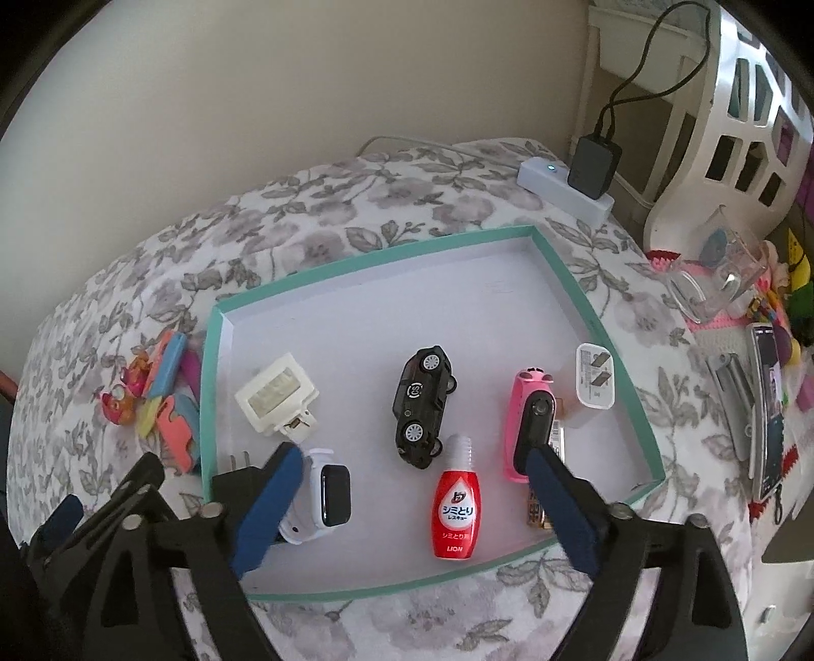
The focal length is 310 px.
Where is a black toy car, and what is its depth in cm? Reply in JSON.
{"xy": [422, 407], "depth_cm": 17.7}
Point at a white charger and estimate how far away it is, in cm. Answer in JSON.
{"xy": [594, 377], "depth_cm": 16.4}
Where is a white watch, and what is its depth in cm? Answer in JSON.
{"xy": [326, 496], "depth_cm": 15.7}
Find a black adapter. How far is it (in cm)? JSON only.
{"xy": [239, 481], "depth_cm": 16.6}
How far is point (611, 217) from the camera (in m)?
0.30
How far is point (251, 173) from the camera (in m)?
0.38
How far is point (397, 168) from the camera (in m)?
0.36
